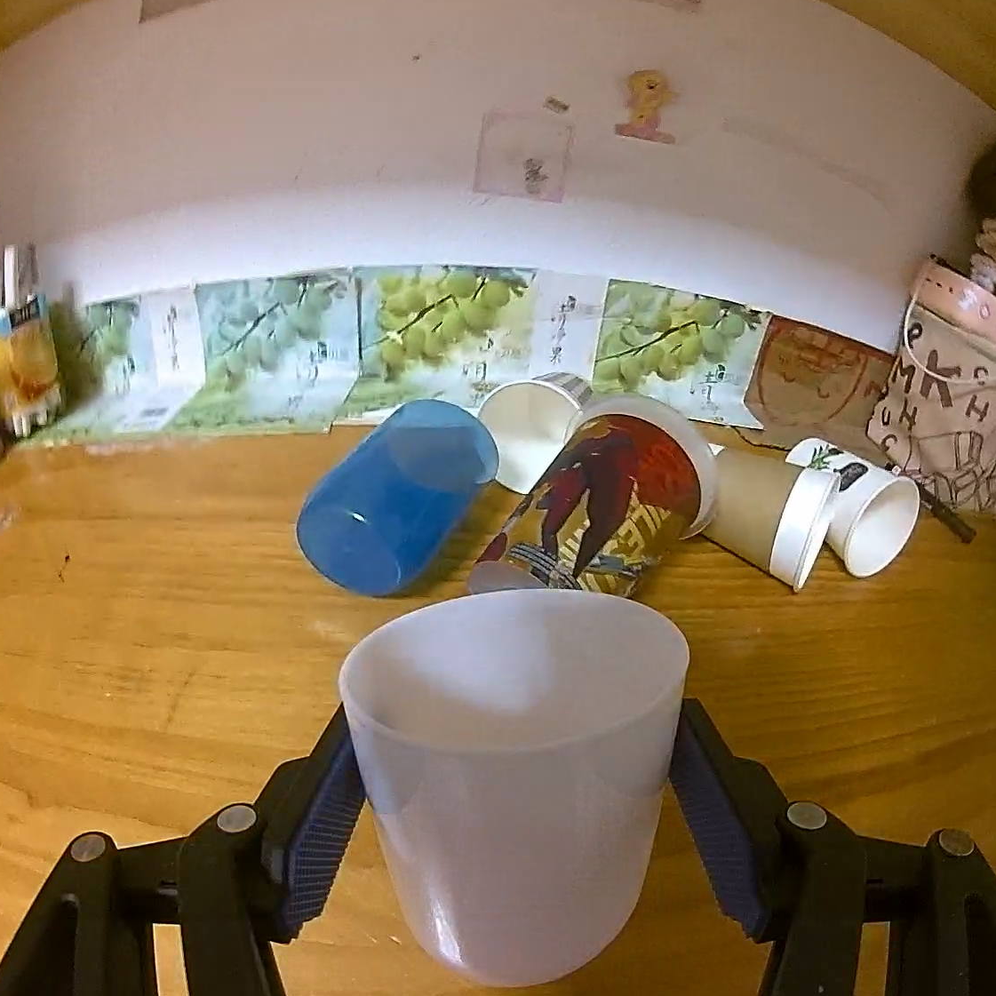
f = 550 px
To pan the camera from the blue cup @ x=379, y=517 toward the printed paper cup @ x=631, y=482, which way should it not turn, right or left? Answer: left
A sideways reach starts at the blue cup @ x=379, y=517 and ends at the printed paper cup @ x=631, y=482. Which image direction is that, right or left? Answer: right
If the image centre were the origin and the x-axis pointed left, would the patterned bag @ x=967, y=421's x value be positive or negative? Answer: negative
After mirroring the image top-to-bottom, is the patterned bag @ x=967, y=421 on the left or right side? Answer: right
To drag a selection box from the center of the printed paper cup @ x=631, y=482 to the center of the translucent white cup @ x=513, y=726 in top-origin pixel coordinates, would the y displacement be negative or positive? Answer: positive
